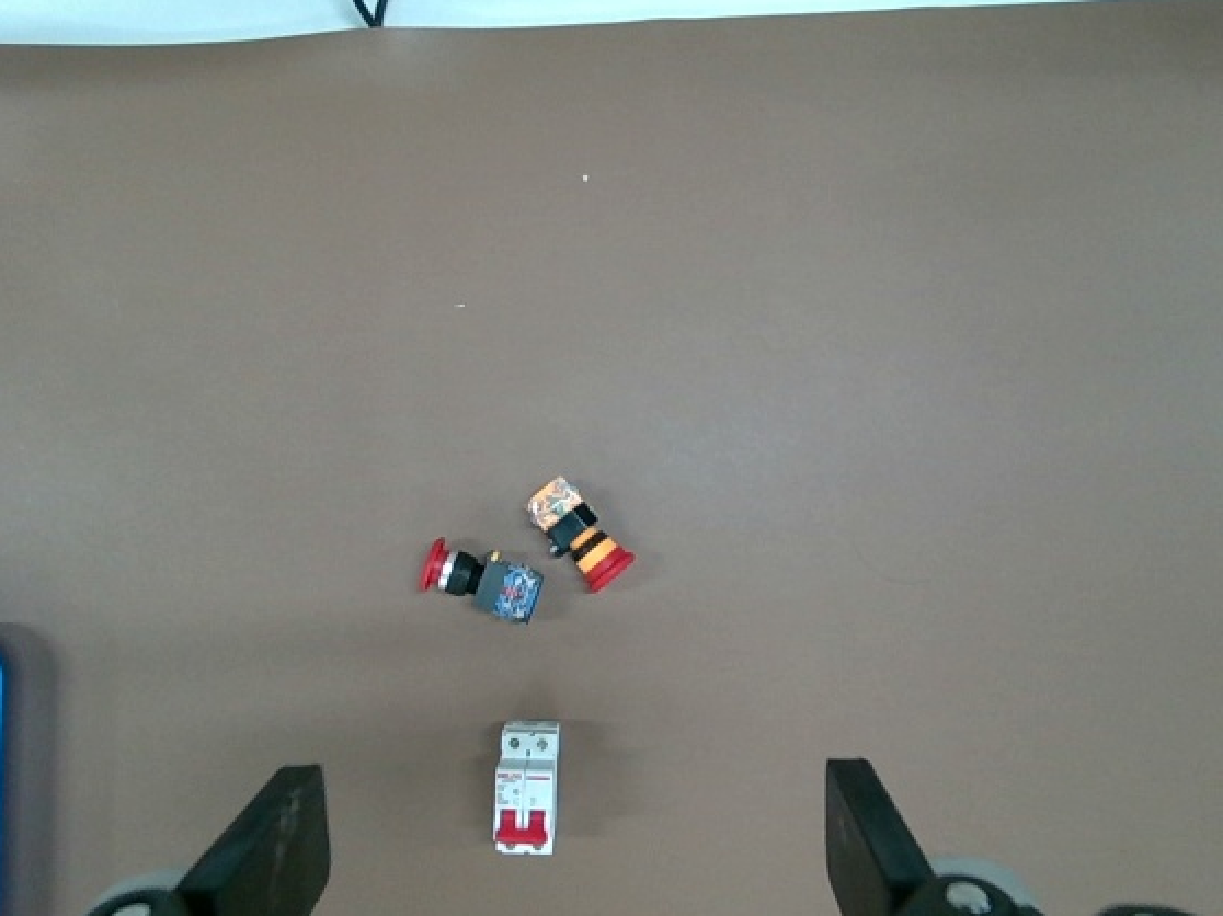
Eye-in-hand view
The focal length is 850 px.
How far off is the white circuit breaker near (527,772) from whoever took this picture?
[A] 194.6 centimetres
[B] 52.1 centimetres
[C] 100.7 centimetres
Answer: B
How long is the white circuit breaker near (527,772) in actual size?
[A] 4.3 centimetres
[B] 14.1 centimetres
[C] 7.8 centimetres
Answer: C
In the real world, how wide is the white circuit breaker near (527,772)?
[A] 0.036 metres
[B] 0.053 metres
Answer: A
